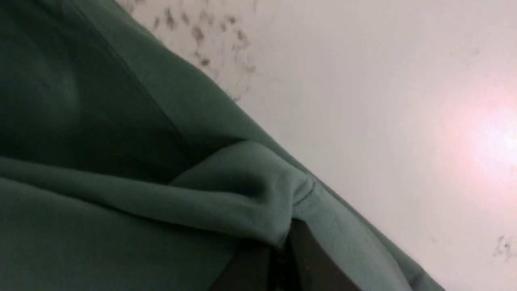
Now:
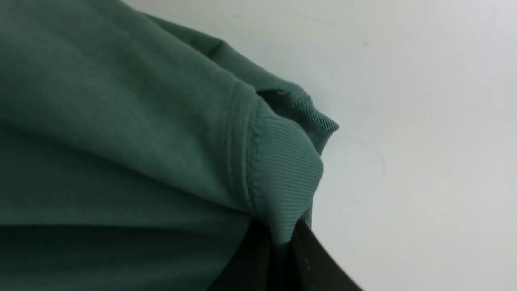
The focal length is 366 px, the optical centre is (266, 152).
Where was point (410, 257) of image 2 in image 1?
out of view
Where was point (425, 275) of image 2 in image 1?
out of view
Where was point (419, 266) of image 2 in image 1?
out of view
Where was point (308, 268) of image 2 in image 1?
on the gripper
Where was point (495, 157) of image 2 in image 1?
out of view
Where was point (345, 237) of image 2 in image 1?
out of view
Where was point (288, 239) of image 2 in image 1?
on the gripper
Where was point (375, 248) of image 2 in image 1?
out of view
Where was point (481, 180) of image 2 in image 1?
out of view
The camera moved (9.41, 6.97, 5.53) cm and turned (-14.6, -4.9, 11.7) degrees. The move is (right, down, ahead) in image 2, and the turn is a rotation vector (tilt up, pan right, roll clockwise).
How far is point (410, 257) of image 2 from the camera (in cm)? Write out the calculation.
Same point in image 1: out of view, so can't triangulate
Depth by eye ~ 20.3 cm
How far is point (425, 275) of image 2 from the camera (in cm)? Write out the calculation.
Same point in image 1: out of view, so can't triangulate
Depth by eye ~ 20.9 cm
